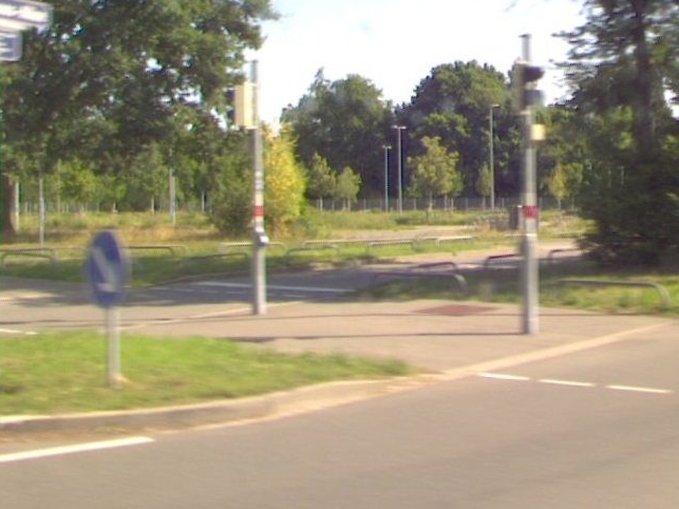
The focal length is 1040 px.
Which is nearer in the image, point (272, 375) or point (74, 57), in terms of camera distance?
point (272, 375)

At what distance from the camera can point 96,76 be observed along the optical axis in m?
38.8

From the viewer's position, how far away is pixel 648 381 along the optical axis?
8.91 m

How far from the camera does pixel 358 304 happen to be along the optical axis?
16.1m

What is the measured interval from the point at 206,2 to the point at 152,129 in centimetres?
809

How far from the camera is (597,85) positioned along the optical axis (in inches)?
788

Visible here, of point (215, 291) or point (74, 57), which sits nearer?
point (215, 291)

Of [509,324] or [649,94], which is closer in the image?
[509,324]

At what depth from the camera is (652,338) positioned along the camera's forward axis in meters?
12.0

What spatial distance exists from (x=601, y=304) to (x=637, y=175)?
598 cm

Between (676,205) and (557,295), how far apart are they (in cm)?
462

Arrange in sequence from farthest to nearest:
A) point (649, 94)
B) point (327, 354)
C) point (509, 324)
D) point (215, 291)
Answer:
point (649, 94) > point (215, 291) > point (509, 324) > point (327, 354)

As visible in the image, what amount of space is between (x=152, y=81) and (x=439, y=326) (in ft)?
94.8

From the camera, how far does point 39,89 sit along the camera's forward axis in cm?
4297

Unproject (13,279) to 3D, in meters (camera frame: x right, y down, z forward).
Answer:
(-6.59, 0.46, 22.19)

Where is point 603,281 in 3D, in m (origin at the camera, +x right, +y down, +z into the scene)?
(4.73, 0.46, 18.17)

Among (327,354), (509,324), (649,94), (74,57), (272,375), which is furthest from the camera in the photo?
(74,57)

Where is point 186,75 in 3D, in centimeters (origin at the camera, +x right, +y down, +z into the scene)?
(-561, -646, 3933)

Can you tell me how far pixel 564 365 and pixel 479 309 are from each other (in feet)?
16.6

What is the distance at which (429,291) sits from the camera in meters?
17.3

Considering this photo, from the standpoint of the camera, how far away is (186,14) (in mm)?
38502

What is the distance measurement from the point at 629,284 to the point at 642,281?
1.18ft

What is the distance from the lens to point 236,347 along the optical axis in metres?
10.6
